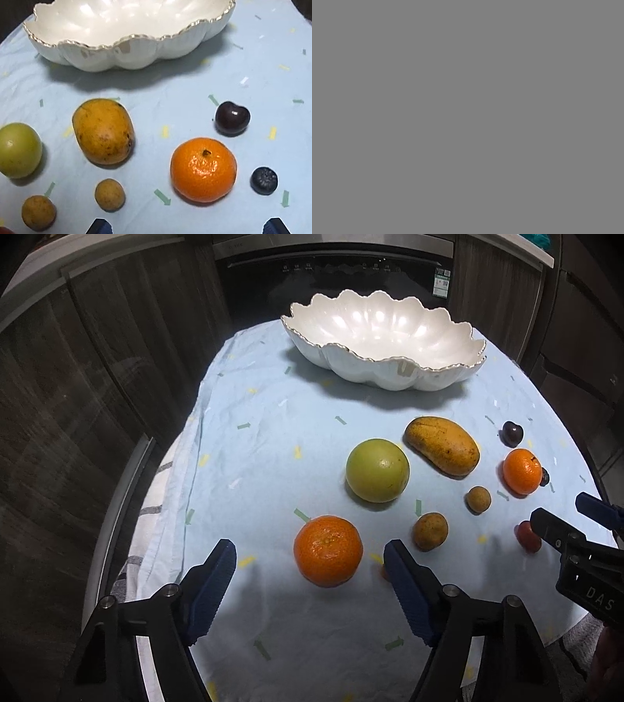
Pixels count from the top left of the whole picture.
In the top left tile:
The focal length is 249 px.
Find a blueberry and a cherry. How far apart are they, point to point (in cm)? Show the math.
Blueberry: at (264, 180), depth ≈ 17.8 cm
Cherry: at (232, 118), depth ≈ 20.2 cm
Gap across the image ≈ 5.3 cm
Depth gap = 20.2 - 17.8 = 2.4 cm
Total distance = √(gap across the image² + depth gap²) = √(5.3² + 2.4²) = 5.8 cm
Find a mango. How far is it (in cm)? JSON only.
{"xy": [103, 132], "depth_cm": 17.7}
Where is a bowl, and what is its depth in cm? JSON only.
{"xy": [55, 47], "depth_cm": 20.4}
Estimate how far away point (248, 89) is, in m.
0.248
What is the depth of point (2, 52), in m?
0.307
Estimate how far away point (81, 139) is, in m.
0.181
